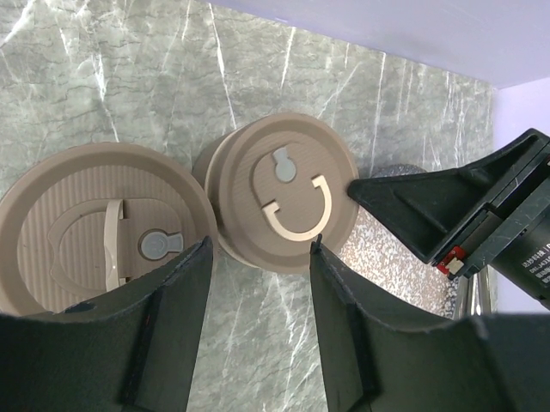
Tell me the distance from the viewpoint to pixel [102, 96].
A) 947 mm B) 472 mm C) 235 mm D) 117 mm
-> C
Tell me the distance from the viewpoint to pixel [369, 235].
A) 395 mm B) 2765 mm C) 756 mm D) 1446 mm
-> A
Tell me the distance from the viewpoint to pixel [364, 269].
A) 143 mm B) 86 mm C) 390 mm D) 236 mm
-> C
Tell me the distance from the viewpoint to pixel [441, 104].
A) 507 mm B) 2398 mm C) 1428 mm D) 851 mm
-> A
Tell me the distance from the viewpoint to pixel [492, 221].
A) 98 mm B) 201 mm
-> B
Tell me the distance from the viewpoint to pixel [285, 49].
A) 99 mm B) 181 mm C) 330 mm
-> C
